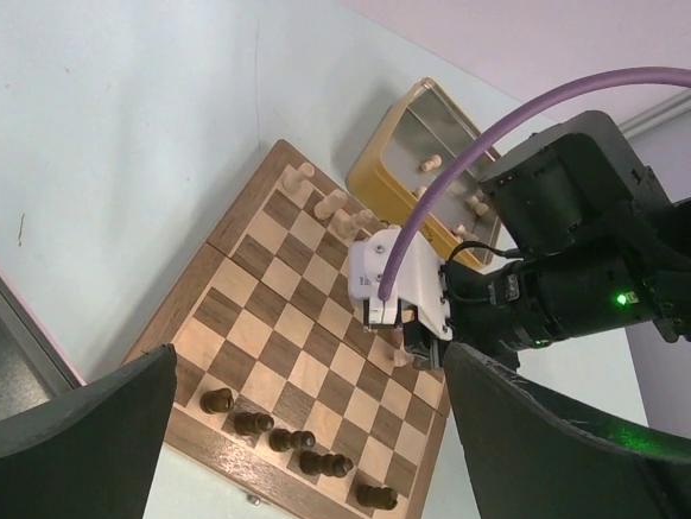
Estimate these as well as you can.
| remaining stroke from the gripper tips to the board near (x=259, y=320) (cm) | 14 |
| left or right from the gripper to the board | left |
